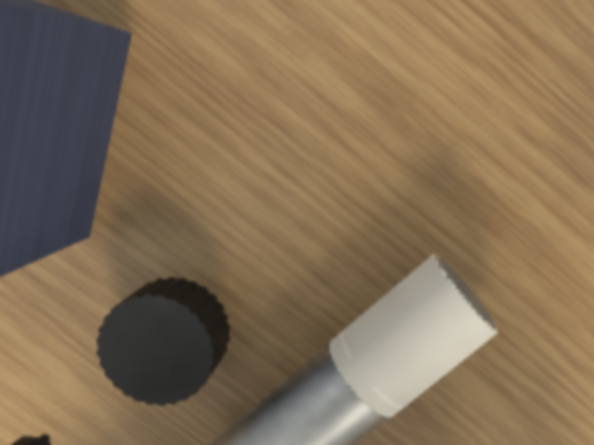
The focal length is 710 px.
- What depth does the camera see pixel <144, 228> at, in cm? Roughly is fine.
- I'd estimate 16cm.
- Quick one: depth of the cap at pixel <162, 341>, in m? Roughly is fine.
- Around 0.15m.
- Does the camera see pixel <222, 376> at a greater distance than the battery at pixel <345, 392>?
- Yes.
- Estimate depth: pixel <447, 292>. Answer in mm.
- Pixel <447, 292> sits about 136mm away.
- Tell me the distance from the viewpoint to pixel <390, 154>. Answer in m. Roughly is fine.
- Around 0.15m.
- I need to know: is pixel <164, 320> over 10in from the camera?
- No.
